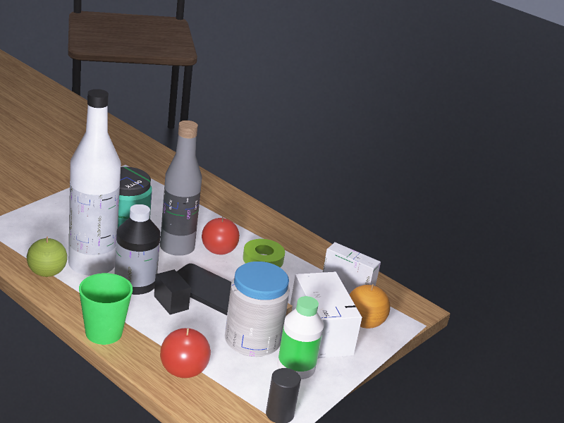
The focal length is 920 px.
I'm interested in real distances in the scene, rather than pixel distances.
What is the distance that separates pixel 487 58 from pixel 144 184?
3.803 meters

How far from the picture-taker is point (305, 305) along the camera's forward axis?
4.220 feet

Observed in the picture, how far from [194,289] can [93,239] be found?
0.176 metres

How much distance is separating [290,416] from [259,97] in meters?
2.981

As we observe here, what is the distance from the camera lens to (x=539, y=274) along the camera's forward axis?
10.349 ft

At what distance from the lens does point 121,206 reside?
1.488 meters

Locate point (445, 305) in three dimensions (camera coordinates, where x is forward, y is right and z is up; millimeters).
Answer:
(2921, 519, -298)

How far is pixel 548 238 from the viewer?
337.5 cm

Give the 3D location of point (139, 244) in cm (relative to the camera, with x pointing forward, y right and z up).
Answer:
(140.2, -21.6, -5.0)

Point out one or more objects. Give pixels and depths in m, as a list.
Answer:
- cylinder (283, 395): 1.219 m

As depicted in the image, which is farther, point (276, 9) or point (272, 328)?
point (276, 9)

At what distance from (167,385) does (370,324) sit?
33.6 centimetres

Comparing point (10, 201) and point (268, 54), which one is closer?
point (10, 201)

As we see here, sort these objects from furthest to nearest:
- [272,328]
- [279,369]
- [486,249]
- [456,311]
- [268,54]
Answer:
[268,54] → [486,249] → [456,311] → [272,328] → [279,369]

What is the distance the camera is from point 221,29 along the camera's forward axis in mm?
4806

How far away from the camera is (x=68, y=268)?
1.486 meters

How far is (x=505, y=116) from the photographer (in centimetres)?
430.6

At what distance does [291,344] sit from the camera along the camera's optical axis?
4.269 ft
